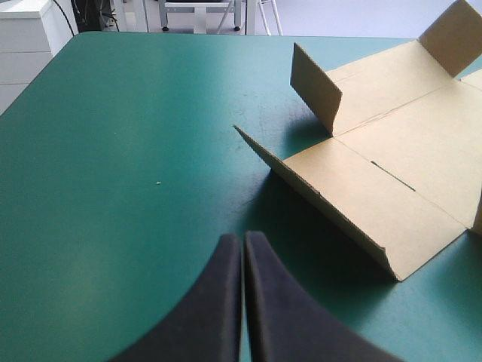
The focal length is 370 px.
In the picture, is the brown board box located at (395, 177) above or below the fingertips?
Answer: above
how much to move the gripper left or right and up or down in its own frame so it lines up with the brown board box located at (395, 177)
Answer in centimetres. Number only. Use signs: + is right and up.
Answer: [17.4, -8.9]
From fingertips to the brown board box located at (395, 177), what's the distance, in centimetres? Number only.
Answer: 33.8
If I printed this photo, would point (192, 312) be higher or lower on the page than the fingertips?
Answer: lower
